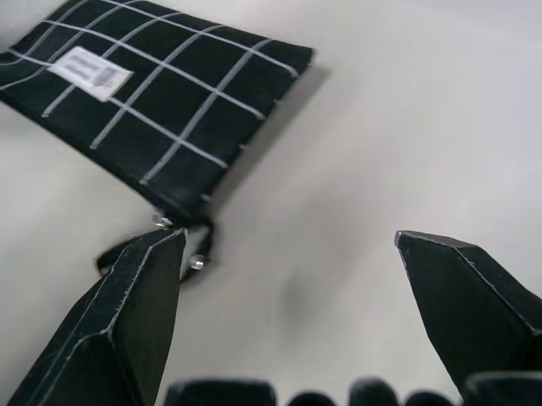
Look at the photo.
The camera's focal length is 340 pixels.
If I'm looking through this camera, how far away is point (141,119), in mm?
191 millimeters
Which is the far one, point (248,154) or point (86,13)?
point (86,13)
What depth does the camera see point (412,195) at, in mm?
169 millimeters
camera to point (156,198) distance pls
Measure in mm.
170 millimeters
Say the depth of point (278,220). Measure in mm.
176 millimeters
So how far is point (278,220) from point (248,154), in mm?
46 millimeters
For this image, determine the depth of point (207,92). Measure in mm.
195 millimeters
